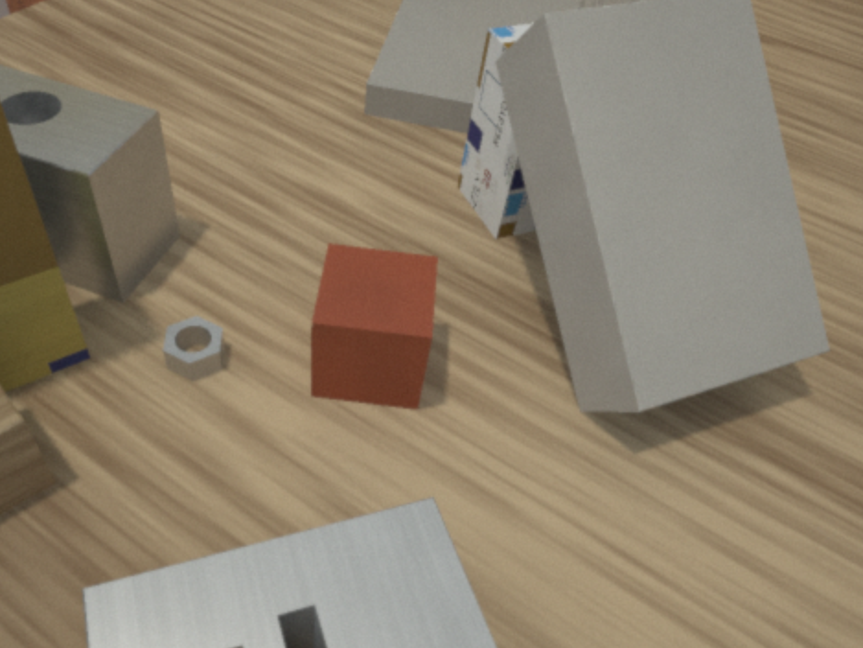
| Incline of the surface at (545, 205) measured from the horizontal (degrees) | 90 |
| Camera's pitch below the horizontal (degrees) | 46 |
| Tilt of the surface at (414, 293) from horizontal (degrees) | 0 |
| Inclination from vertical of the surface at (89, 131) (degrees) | 90 |
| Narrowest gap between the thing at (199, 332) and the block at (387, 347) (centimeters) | 3.3 |
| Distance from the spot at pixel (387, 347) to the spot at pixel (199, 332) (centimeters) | 7.4 |
